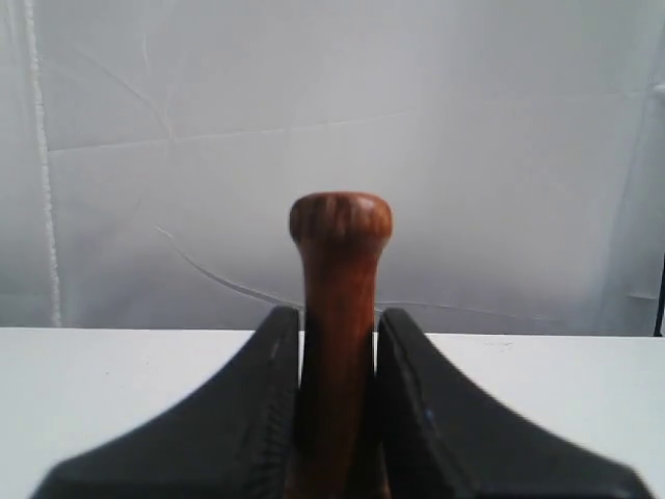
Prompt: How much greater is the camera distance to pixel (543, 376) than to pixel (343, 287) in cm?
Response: Approximately 31.7 cm.

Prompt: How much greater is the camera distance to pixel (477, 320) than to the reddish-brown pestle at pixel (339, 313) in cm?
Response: Approximately 46.1 cm.

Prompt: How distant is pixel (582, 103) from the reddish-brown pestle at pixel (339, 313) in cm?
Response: Approximately 47.7 cm.

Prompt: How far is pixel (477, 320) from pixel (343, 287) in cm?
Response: Approximately 49.8 cm.

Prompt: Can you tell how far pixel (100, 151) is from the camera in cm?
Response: Approximately 48.6 cm.

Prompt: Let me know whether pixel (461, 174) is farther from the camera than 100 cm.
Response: No.

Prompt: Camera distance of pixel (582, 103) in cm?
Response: Approximately 49.6 cm.

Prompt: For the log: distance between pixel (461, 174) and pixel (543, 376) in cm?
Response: Approximately 20.2 cm.

